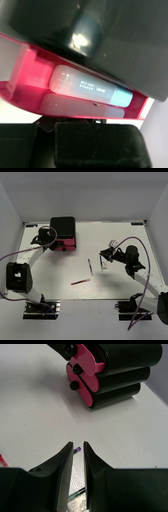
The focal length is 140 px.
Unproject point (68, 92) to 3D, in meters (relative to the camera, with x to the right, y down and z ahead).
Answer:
(-0.013, 0.007, 0.111)

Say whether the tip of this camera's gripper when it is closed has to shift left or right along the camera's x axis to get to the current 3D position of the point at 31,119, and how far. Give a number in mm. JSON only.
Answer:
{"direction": "left", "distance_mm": 87}

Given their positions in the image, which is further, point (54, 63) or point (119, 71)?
point (54, 63)

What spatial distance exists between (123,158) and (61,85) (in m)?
0.081

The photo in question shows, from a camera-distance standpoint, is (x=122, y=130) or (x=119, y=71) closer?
(x=122, y=130)

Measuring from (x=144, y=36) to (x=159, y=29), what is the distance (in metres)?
0.016

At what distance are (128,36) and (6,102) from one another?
22.2 cm

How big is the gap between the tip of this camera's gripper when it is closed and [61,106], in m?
0.049

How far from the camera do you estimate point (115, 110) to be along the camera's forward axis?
0.488 ft

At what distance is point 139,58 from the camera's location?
0.086 m

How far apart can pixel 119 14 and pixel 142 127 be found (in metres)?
0.860

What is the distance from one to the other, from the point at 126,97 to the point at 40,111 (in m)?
0.104

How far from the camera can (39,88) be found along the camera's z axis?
0.105m

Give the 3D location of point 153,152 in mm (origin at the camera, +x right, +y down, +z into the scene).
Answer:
(368, 361, 756)

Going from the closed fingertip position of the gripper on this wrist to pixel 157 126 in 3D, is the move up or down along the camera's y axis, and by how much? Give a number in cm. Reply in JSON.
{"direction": "down", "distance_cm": 21.3}

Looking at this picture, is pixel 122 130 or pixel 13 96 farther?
pixel 13 96

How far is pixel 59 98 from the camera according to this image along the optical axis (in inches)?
4.26

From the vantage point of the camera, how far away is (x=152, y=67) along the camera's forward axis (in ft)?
0.338

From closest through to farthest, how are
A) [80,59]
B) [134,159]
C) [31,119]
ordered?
[134,159] < [80,59] < [31,119]

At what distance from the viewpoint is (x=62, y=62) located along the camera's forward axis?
10.9cm

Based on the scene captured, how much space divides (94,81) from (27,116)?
0.639ft

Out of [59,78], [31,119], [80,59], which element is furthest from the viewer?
[31,119]

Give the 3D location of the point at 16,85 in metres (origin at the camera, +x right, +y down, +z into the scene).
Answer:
(-0.039, 0.001, 0.076)

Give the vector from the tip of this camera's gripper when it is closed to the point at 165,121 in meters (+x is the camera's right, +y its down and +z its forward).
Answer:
(0.446, 0.178, 0.608)

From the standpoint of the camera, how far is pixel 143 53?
0.086m

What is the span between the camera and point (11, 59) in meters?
0.204

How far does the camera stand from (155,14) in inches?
3.08
